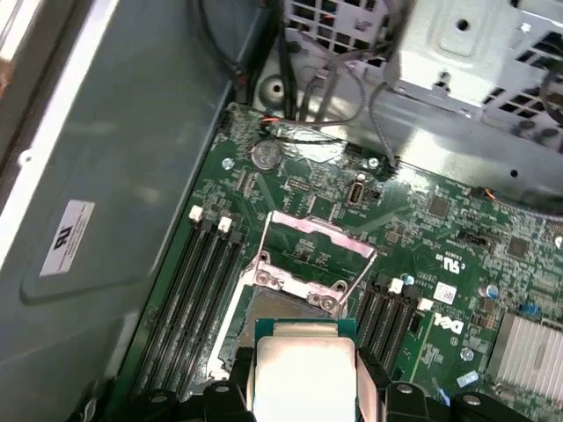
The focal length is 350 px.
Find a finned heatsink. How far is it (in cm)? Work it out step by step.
Pixel: (528, 352)
Edges: (523, 389), (545, 325)
Apparent size = sqrt((545 - 523)**2 + (389 - 325)**2) = 68 px
Actual size ~ 4.2 cm
Distance = focal length * actual size / apparent size = 350 * 4.2 / 68 = 21.6 cm
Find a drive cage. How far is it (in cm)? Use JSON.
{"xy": [457, 54], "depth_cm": 16.1}
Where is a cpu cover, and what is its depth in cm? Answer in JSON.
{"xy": [313, 237], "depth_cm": 23.7}
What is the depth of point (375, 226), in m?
0.237
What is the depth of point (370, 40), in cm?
22.7
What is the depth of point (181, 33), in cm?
15.9
